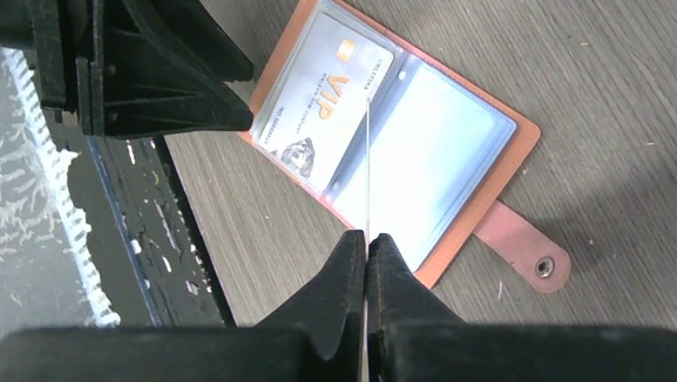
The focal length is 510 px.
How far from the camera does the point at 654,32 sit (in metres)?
0.210

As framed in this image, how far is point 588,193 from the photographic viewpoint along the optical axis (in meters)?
0.228

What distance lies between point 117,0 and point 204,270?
7.67 inches

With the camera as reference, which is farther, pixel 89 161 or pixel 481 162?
pixel 89 161

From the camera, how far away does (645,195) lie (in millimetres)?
216

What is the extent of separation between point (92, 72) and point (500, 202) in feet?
0.652

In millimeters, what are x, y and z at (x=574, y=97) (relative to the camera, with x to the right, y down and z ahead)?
(111, -44, 229)

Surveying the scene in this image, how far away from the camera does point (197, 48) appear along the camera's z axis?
0.297 meters

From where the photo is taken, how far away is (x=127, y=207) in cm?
39.4

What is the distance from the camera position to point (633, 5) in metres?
0.214

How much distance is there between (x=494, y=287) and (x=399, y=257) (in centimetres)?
15.2

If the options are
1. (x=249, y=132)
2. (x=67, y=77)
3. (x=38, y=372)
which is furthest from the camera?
(x=249, y=132)

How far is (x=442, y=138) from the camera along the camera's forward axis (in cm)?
25.5

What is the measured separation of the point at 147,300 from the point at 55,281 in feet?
0.366

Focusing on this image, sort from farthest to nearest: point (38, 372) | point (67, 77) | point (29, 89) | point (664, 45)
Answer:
point (29, 89)
point (67, 77)
point (664, 45)
point (38, 372)

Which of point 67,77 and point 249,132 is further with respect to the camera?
point 249,132

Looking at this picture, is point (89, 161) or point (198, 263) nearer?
point (198, 263)

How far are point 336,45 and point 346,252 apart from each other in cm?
18.1

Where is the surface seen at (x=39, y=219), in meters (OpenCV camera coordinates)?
(-0.254, 0.024, 0.449)

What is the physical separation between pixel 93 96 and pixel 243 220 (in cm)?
12.6

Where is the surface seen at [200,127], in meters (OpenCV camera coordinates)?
(-0.076, -0.035, 0.286)

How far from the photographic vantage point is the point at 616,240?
0.223m

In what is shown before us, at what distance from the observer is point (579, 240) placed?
232mm
